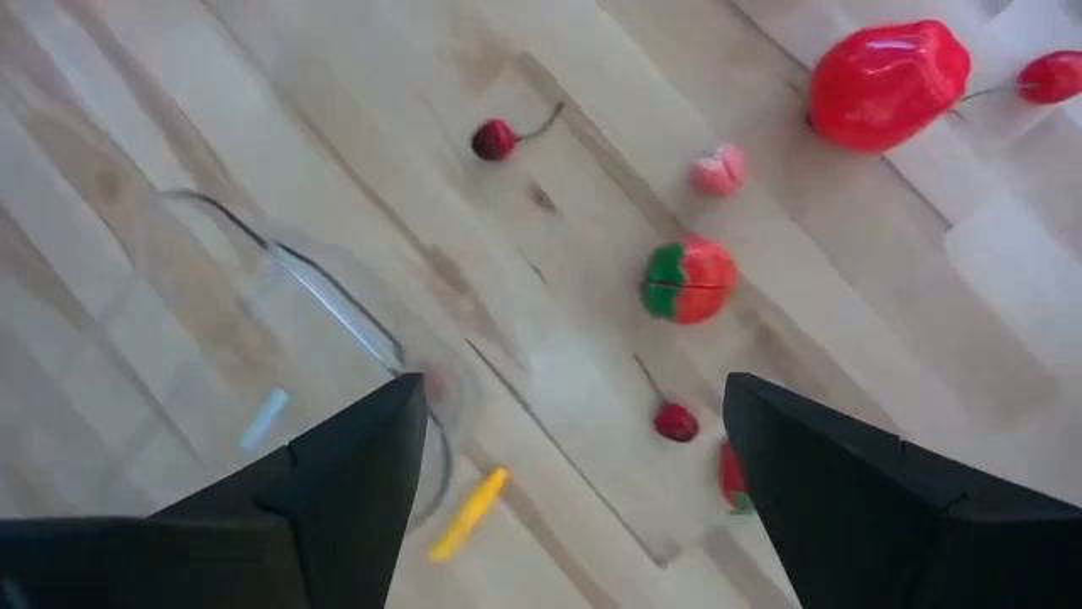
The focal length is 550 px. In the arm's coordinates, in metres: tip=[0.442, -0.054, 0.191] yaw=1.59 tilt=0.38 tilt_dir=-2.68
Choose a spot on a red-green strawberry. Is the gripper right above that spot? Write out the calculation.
Red-green strawberry: at (688, 279)
Where the gripper would land: (617, 330)
Error right in the image ≈ 0.035 m
Error up in the image ≈ 0.026 m
Image right, in the arm's axes = (cos(yaw), sin(yaw)) = (cos(1.59), sin(1.59)) = (-0.019, 1.000)
Image up, in the arm's axes = (-sin(yaw), cos(yaw)) = (-1.000, -0.019)
Move = error right × image right + error up × image up = 0.035 × (-0.019, 1.000) + 0.026 × (-1.000, -0.019) = (-0.027, 0.035) m
Goal = tip + move = (0.442, -0.054) + (-0.027, 0.035) = (0.415, -0.019) m
Distance to move = √((-0.027)² + 0.035²) = 0.044 m
Lined up (within 0.02 m)? 0.044 ≥ 0.02, so no
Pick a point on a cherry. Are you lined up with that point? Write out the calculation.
Cherry: at (675, 420)
Where the gripper would land: (617, 330)
Error right in the image ≈ 0.031 m
Error up in the image ≈ -0.046 m
Image right, in the arm's axes = (cos(yaw), sin(yaw)) = (cos(1.59), sin(1.59)) = (-0.019, 1.000)
Image up, in the arm's axes = (-sin(yaw), cos(yaw)) = (-1.000, -0.019)
Move = error right × image right + error up × image up = 0.031 × (-0.019, 1.000) + (-0.046) × (-1.000, -0.019) = (0.045, 0.032) m
Goal = tip + move = (0.442, -0.054) + (0.045, 0.032) = (0.487, -0.022) m
Distance to move = √(0.045² + 0.032²) = 0.055 m
Lined up (within 0.02 m)? 0.055 ≥ 0.02, so no
